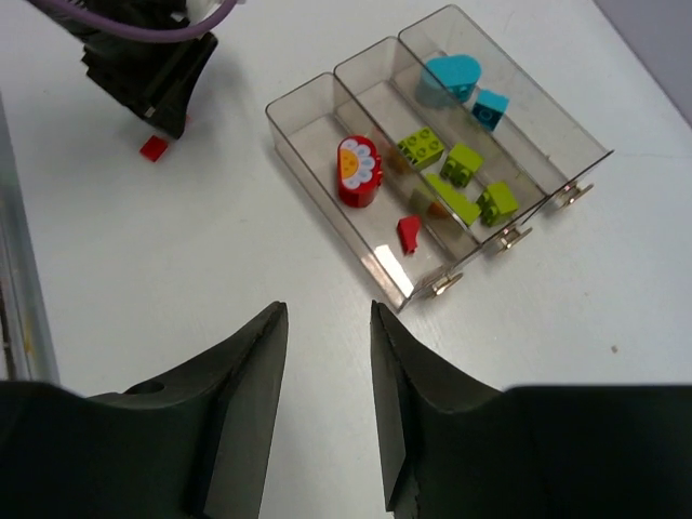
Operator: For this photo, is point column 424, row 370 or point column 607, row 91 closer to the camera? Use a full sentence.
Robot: Measured from the camera, the closer of point column 424, row 370 and point column 607, row 91 is point column 424, row 370.
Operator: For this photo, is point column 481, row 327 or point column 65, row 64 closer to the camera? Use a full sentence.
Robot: Measured from the camera, the closer of point column 481, row 327 and point column 65, row 64 is point column 481, row 327.
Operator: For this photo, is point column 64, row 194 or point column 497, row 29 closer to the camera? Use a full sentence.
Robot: Measured from the camera, the closer of point column 64, row 194 and point column 497, row 29 is point column 64, row 194.
